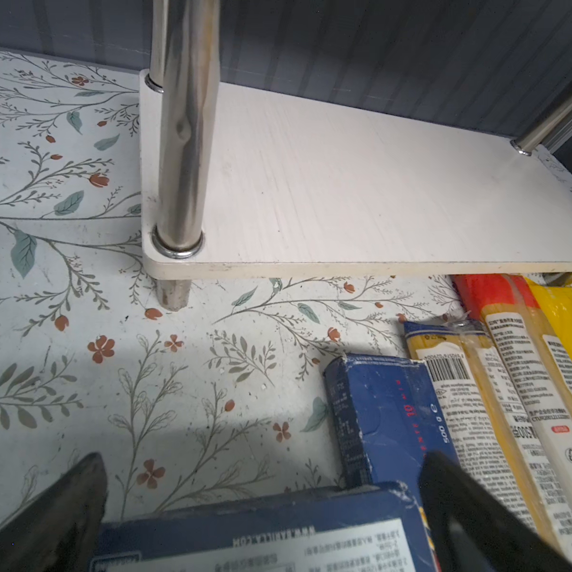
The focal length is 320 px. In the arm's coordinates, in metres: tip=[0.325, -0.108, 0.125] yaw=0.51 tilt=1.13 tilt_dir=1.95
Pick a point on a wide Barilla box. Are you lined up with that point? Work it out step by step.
Wide Barilla box: pixel (251, 540)
Going straight down, the gripper lands at: (209, 507)
Error right in the image ≈ 0.006 m
Error up in the image ≈ -0.015 m
Image right, in the arm's axes = (cos(yaw), sin(yaw)) = (cos(0.51), sin(0.51)) = (0.873, 0.488)
Image up, in the arm's axes = (-sin(yaw), cos(yaw)) = (-0.488, 0.873)
Move = error right · image right + error up · image up = 0.006 · (0.873, 0.488) + (-0.015) · (-0.488, 0.873) = (0.013, -0.010) m
Target = tip + move = (0.325, -0.108) + (0.013, -0.010) = (0.338, -0.118) m
Length of the move = √(0.013² + (-0.010)²) = 0.016 m
Lined up (within 0.02 m)? 0.016 < 0.02, so yes
